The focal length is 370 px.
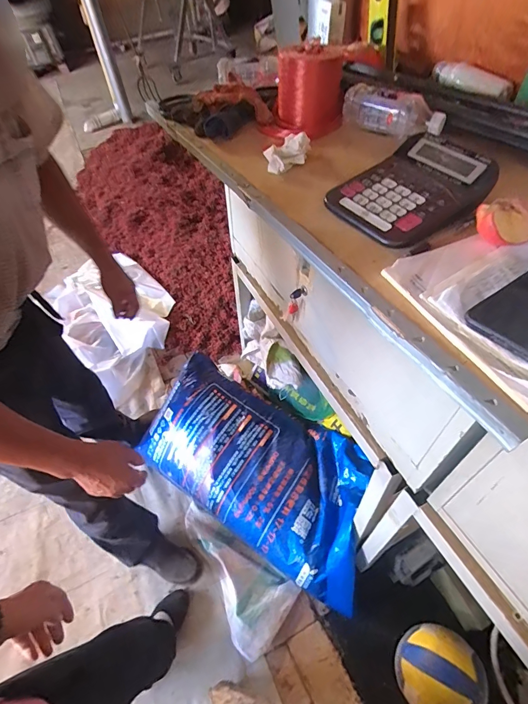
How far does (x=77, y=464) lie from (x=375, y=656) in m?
0.97

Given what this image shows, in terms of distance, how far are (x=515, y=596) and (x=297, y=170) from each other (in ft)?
2.33

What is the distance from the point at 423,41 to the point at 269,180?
19.98 inches

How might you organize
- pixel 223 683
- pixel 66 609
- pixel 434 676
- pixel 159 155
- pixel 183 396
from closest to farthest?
pixel 66 609 < pixel 434 676 < pixel 223 683 < pixel 183 396 < pixel 159 155

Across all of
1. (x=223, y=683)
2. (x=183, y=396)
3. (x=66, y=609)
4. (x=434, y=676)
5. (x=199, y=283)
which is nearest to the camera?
(x=66, y=609)

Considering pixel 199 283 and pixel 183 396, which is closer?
pixel 183 396

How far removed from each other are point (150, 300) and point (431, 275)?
1587 millimetres

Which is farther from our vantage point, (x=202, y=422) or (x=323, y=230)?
(x=202, y=422)

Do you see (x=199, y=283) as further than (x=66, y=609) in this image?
Yes

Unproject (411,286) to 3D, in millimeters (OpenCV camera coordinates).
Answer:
(151, -67, 380)

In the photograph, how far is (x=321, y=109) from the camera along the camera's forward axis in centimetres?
62.4

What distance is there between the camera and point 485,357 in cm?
32.6

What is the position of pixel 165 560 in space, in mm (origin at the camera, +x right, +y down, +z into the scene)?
(-289, 608, 1086)

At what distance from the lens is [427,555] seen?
3.506 ft

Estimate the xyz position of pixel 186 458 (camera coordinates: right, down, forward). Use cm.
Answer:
(-24.9, 34.3, 120.0)

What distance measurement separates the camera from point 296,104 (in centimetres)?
61.4

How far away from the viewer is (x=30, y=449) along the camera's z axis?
52.6cm

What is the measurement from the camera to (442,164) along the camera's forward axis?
0.47 metres

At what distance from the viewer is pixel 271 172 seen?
53.7 cm

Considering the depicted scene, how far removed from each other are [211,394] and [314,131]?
2.775ft

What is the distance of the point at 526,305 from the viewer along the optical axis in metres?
0.34

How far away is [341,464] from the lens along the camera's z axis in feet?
3.67

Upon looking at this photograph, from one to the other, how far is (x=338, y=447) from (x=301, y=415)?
0.18 metres
